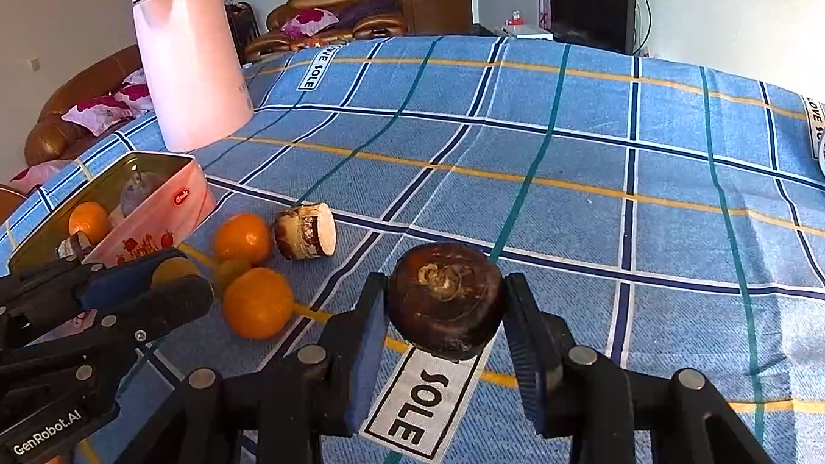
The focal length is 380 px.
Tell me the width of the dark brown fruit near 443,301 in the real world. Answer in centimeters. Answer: Roughly 3.6 cm.
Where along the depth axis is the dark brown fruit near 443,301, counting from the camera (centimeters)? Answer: Roughly 10.5 cm.
